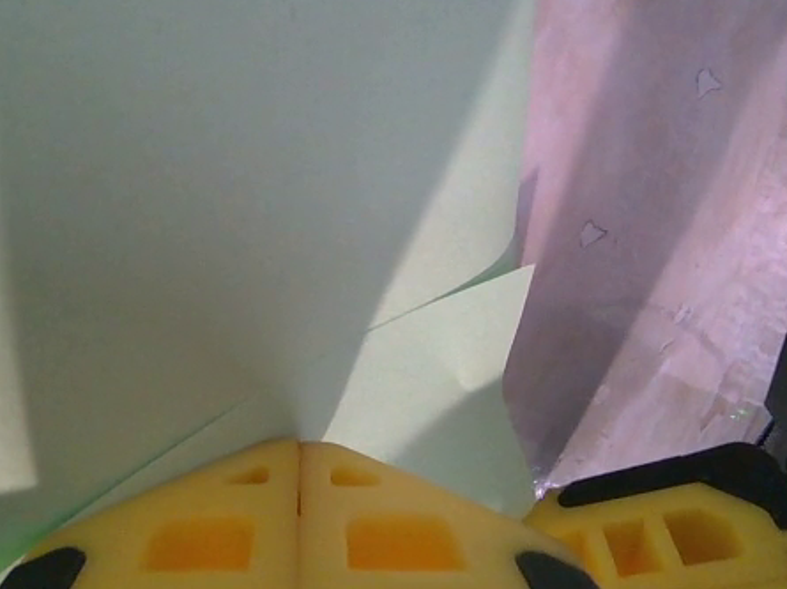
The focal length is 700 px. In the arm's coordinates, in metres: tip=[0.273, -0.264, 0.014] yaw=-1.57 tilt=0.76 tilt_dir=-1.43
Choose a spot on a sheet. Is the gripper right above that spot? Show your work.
Sheet: at (183, 112)
Going straight down, the gripper lands at: (292, 472)
Error right in the picture ≈ -0.015 m
Error up in the picture ≈ 0.051 m
Picture right, in the arm's axes = (cos(yaw), sin(yaw)) = (cos(-1.57), sin(-1.57)) = (0.001, -1.000)
Picture up, in the arm's axes = (-sin(yaw), cos(yaw)) = (1.000, 0.001)
Move = error right · picture right + error up · picture up = -0.015 · (0.001, -1.000) + 0.051 · (1.000, 0.001) = (0.051, 0.015) m
Goal = tip + move = (0.273, -0.264) + (0.051, 0.015) = (0.324, -0.249) m
Length of the move = √(0.051² + 0.015²) = 0.053 m
Lined up (within 0.02 m)? 0.053 ≥ 0.02, so no
